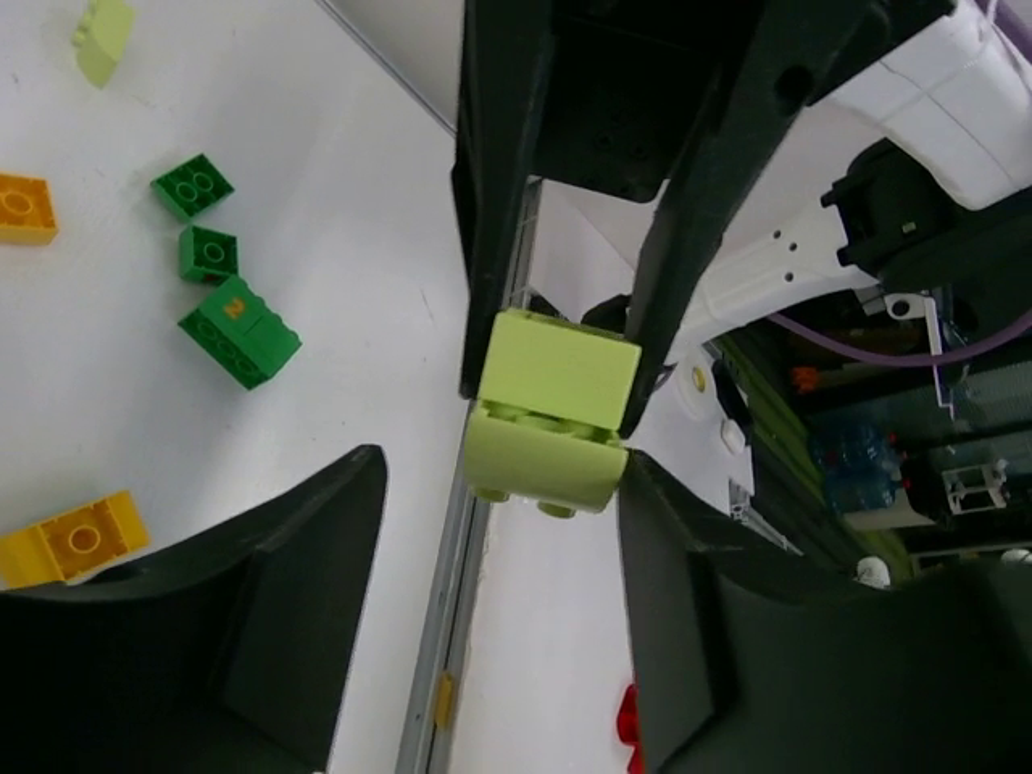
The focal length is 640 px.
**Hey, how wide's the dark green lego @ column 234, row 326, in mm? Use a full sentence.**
The real-world width of the dark green lego @ column 234, row 326 is close to 61 millimeters.

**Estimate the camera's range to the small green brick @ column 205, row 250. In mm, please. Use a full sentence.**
In this image, the depth of the small green brick @ column 205, row 250 is roughly 422 millimeters.

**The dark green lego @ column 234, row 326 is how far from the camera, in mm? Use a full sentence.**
The depth at the dark green lego @ column 234, row 326 is 404 millimeters.

